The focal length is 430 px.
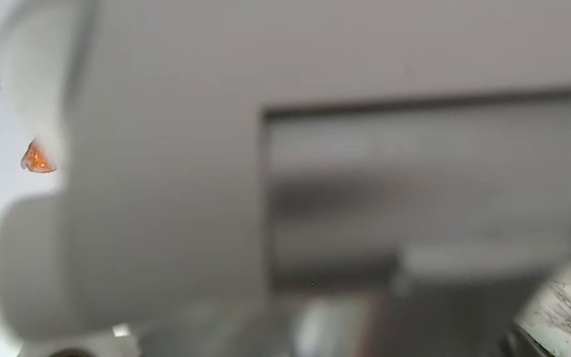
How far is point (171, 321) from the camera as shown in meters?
0.055

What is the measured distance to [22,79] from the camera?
51 mm

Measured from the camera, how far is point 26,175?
0.676 metres

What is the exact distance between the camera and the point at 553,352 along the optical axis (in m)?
0.466

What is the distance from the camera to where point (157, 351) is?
7.1 cm

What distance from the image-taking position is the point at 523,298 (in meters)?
0.054
